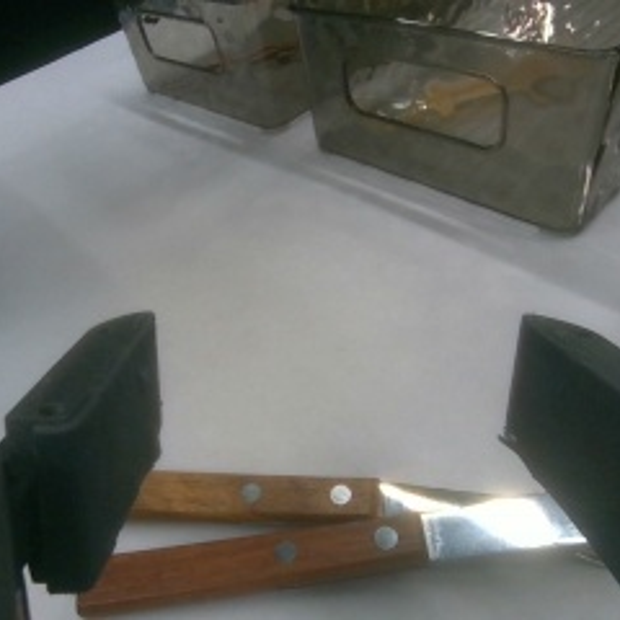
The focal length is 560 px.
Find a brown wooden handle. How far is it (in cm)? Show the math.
Location: (236, 497)
Edge pixels: (256, 519), (258, 475)
Span in the image = sqrt((258 - 256)**2 + (519 - 475)**2) = 44 px
True span ~ 1.2 cm
Distance from the camera = focal length * true span / span in the image = 560 * 1.2 / 44 = 15.3 cm
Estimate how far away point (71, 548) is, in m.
0.069
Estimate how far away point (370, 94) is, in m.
0.259
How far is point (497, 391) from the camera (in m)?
0.188
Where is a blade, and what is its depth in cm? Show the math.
Location: (510, 523)
Edge pixels: (499, 498), (506, 552)
Span in the image = sqrt((506 - 499)**2 + (552 - 498)**2) = 54 px
True span ~ 1.3 cm
Distance from the camera = focal length * true span / span in the image = 560 * 1.3 / 54 = 13.5 cm
